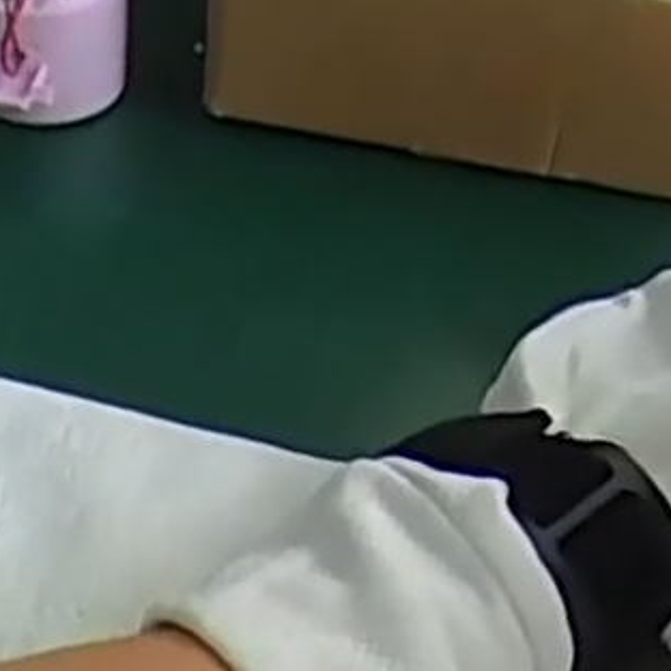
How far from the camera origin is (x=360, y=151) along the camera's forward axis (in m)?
0.487

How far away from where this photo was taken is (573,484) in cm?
27.0

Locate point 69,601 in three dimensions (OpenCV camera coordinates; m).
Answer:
(-0.060, 0.059, 0.339)

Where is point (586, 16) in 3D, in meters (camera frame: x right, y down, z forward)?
(0.073, -0.093, 0.438)

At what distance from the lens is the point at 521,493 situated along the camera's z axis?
10.44 inches

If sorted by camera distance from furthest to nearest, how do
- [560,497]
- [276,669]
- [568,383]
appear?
1. [568,383]
2. [560,497]
3. [276,669]

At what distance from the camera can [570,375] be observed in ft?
1.020

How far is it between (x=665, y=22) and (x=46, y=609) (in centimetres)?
24.0

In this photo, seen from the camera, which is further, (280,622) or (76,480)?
(76,480)

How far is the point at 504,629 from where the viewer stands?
24.9cm

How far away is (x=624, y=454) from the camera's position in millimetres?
280

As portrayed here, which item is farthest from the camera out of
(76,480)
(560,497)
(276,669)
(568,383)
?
(76,480)

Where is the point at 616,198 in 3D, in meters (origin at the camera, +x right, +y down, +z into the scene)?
(0.089, -0.044, 0.482)

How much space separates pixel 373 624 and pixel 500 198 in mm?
264

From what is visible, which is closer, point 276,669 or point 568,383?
point 276,669

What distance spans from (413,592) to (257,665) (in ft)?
0.096

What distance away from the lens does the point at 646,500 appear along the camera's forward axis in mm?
277

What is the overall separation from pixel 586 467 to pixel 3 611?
0.454 ft

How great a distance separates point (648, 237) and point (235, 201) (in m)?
0.132

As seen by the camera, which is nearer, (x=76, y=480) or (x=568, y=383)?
(x=568, y=383)

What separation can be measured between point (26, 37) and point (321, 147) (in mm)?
101

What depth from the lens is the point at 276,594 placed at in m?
0.249

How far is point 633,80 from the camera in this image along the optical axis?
0.455 m
